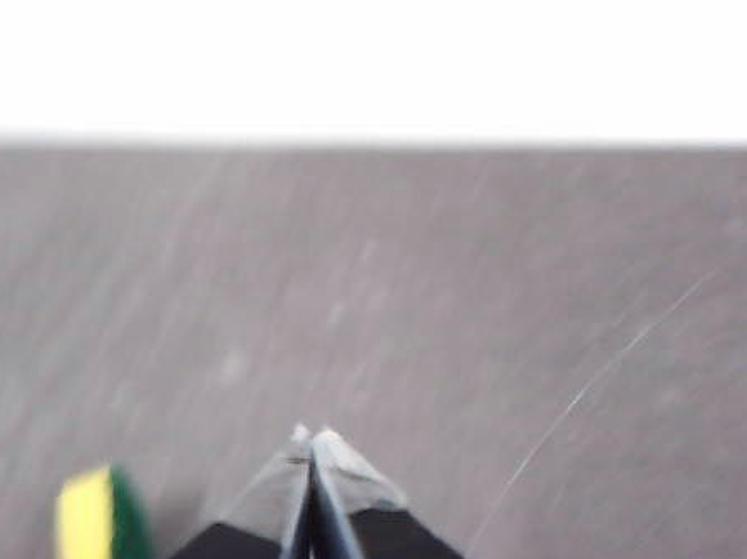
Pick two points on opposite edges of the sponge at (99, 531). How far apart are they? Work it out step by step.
Physical size ≈ 4.1 cm
Edge pixels: (56, 533), (148, 529)
Size in the image = √((148 - 56)² + (533 - 529)²) = 92 px
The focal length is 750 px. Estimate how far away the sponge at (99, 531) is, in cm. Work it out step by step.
Distance = focal length · physical size / size in the image = 750 · 4.1 / 92 = 33.4 cm
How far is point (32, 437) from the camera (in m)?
0.470
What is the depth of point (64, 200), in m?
0.716
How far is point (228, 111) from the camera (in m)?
0.772
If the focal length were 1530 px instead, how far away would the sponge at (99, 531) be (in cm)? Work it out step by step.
Distance = focal length · physical size / size in the image = 1530 · 4.1 / 92 = 68.2 cm
